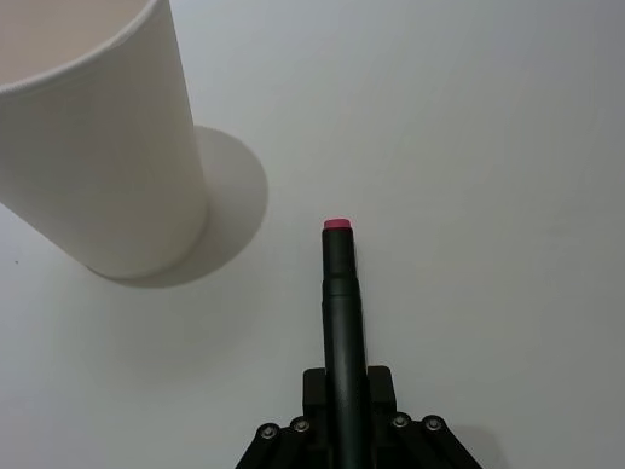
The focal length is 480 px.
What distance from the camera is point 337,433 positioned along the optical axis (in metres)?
0.157

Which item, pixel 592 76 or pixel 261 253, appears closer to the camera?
pixel 261 253

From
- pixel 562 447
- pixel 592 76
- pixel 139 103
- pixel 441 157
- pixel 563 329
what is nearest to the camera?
pixel 139 103

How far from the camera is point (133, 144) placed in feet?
0.477

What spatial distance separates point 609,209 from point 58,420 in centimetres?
26.4

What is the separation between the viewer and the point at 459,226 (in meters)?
0.226

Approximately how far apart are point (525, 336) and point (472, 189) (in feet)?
0.253

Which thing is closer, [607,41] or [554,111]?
[554,111]

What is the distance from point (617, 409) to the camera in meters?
0.183

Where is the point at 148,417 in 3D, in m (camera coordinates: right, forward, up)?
(-0.064, 0.187, -0.072)

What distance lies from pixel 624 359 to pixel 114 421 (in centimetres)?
21.0

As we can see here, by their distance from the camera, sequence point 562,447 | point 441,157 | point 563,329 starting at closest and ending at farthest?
point 562,447 → point 563,329 → point 441,157

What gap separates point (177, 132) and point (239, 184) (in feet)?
0.247

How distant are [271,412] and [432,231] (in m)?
0.109

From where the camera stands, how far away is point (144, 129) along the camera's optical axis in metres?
0.146

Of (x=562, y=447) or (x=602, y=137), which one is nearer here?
(x=562, y=447)

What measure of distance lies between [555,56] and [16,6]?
0.900 ft

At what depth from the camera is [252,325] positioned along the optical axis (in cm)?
20.4

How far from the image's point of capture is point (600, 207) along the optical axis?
230 millimetres

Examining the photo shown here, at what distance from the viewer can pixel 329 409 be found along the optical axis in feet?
0.528

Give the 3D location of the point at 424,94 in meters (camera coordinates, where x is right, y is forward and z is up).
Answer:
(0.064, 0.268, 0.079)

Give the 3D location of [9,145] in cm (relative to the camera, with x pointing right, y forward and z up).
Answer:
(-7.6, 12.2, 2.2)

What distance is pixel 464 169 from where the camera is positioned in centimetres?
24.2
